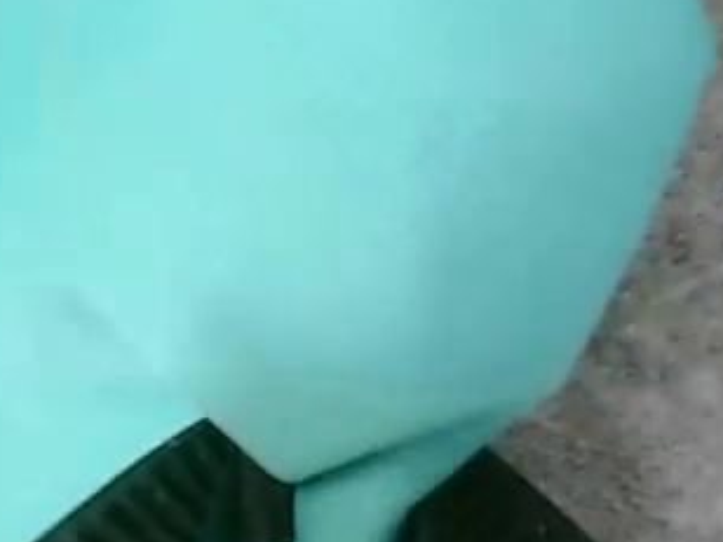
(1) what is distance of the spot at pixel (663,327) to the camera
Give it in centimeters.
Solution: roughly 15.7 cm
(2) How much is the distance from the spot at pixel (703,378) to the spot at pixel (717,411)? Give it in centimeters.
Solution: roughly 0.7 cm
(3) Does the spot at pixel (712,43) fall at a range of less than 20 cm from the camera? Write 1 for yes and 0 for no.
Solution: 1
